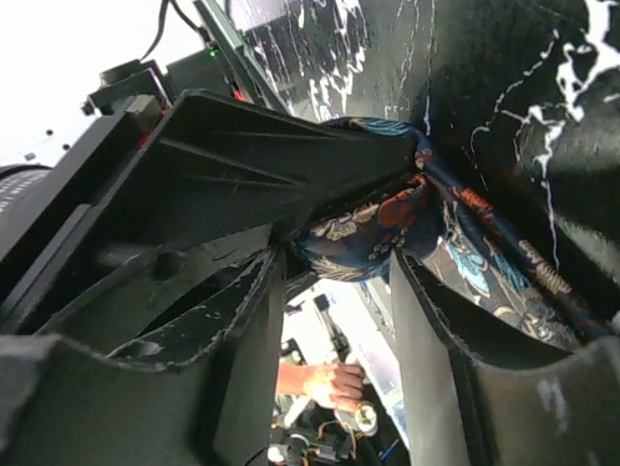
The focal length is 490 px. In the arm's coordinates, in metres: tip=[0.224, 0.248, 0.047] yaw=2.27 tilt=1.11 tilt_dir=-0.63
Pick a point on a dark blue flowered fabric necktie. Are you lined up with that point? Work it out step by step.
Dark blue flowered fabric necktie: pixel (433, 211)
Going straight down, the gripper lands at: (337, 254)
Gap right in the image ≈ 0.002 m
Gap up in the image ≈ 0.002 m
Image right, in the arm's axes = (cos(yaw), sin(yaw)) = (cos(2.27), sin(2.27)) = (-0.644, 0.765)
Image up, in the arm's axes = (-sin(yaw), cos(yaw)) = (-0.765, -0.644)
Move = gap right × image right + gap up × image up = 0.002 × (-0.644, 0.765) + 0.002 × (-0.765, -0.644) = (-0.003, 0.000) m
Goal = tip + move = (0.224, 0.248) + (-0.003, 0.000) = (0.221, 0.248) m
Distance to move = √((-0.003)² + 0.000²) = 0.003 m
Lined up (within 0.02 m)? 0.003 < 0.02, so yes
